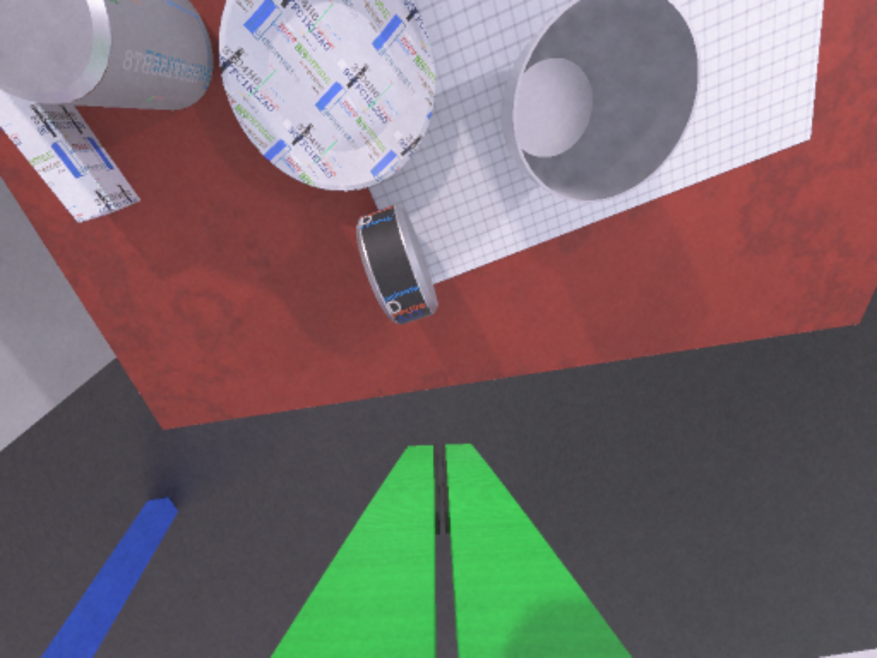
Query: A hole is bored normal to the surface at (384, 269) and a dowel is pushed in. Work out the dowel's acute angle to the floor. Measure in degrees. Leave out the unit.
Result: 71
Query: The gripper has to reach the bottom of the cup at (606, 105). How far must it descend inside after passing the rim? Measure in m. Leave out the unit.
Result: 0.089
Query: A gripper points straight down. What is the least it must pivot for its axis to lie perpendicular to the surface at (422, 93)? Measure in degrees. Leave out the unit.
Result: 30
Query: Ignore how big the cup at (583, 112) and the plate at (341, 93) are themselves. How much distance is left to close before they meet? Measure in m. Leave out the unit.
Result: 0.046
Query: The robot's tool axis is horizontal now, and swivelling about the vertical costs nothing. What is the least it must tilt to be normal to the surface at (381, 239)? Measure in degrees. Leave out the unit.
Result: 43
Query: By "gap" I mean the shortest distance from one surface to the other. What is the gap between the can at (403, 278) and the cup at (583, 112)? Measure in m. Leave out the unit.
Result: 0.079
